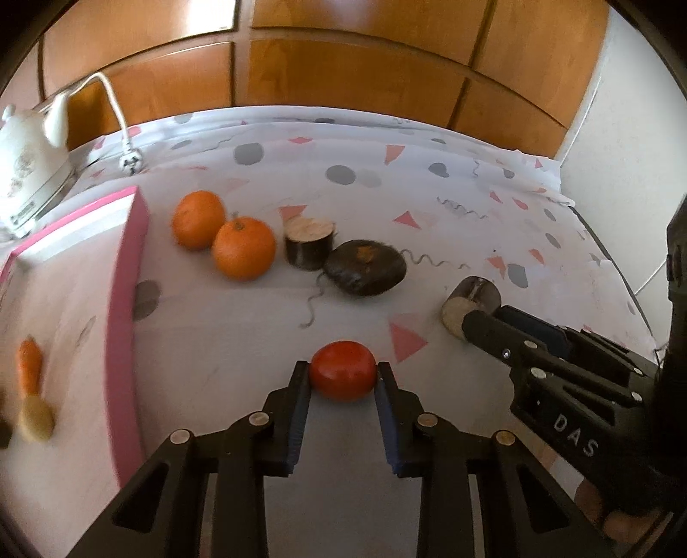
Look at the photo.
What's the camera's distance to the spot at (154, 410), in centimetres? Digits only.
9.8

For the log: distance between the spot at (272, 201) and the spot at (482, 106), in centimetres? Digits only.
46.8

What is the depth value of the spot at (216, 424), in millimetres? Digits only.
104

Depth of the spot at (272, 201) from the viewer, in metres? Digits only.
0.211

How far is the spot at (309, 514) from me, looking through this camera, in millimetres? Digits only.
87

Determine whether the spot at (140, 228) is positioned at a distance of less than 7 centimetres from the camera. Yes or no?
no

